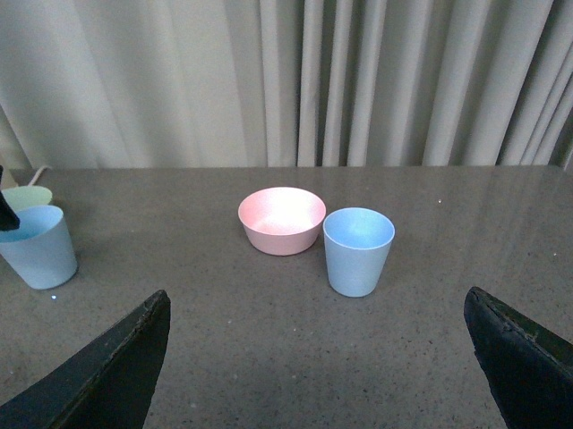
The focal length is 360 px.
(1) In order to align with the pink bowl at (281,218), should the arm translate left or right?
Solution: left
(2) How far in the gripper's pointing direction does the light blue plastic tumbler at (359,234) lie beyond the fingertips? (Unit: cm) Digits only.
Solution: 29
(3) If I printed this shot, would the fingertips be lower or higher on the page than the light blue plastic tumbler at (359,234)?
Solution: lower
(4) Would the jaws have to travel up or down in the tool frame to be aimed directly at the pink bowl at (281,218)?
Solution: down
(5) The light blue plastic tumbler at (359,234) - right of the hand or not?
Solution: yes
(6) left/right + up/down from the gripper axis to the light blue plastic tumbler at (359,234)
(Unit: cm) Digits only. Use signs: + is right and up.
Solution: (8, -16)
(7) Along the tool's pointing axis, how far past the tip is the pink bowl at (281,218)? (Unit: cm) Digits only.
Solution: 39
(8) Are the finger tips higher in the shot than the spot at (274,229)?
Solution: no
